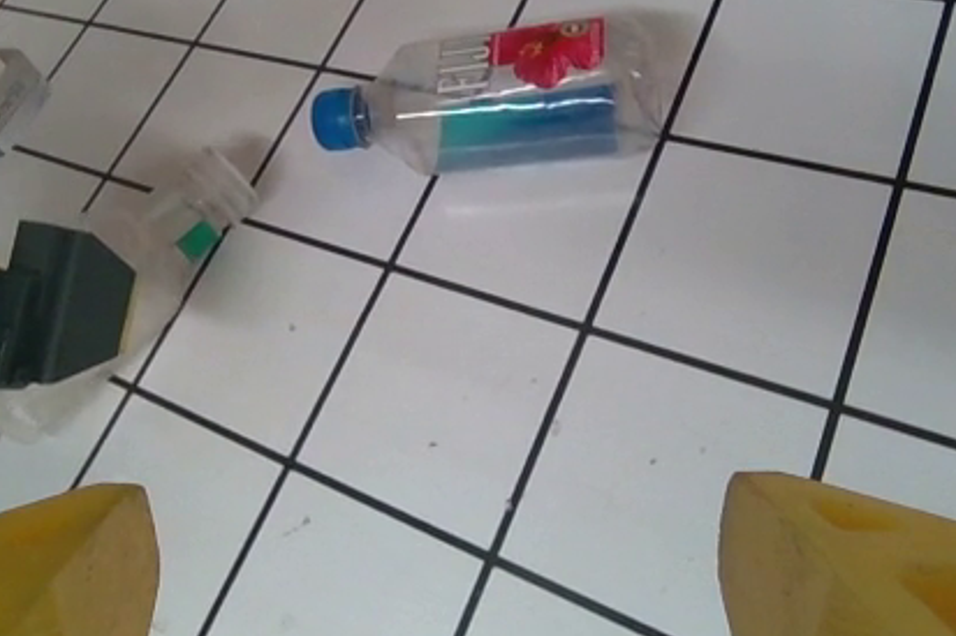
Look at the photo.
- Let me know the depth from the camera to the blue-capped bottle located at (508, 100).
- Around 402 mm
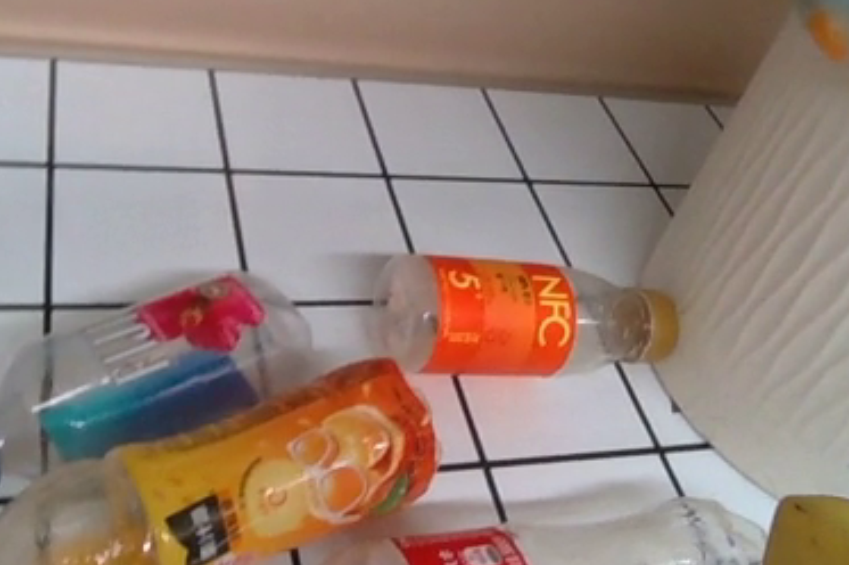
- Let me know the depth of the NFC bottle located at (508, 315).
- Around 427 mm
